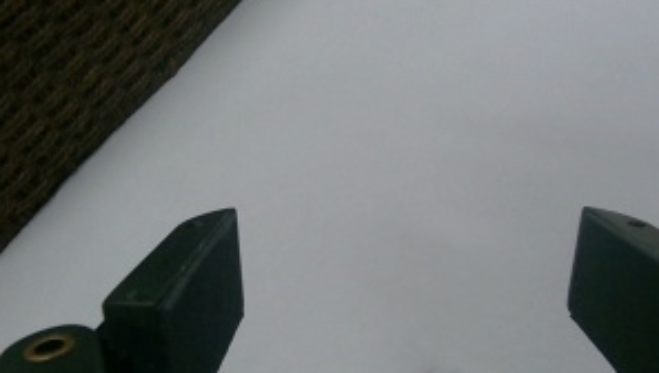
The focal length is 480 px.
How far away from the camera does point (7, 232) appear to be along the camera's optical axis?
0.328m

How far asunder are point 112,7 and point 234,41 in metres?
0.083

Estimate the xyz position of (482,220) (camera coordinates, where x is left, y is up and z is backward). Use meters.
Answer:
(-0.067, -0.015, -0.206)

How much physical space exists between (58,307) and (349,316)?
0.585 ft

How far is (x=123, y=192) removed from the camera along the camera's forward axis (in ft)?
1.042

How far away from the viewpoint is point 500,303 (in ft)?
0.598

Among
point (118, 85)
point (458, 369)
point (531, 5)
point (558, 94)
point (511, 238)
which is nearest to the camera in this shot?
point (458, 369)

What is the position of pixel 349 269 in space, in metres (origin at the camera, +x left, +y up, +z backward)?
(-0.009, -0.038, -0.218)

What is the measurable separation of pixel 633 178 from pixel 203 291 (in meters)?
0.184

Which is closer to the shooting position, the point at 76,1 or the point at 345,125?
the point at 345,125

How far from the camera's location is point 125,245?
0.940 ft

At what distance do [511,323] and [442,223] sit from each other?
5.4 centimetres

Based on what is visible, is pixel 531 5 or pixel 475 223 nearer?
pixel 475 223

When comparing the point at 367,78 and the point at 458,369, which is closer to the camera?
the point at 458,369

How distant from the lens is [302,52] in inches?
13.05

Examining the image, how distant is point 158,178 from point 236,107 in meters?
0.067

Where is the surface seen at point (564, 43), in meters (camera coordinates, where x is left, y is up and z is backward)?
(-0.122, 0.074, -0.247)

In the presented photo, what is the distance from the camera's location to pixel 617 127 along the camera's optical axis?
20.7cm

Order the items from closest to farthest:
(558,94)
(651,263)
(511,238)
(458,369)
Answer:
(651,263) < (458,369) < (511,238) < (558,94)

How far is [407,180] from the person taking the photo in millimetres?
234

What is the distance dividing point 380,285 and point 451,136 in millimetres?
85

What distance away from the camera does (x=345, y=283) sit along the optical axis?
21.5 cm

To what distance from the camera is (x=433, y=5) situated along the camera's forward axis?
30.6 centimetres
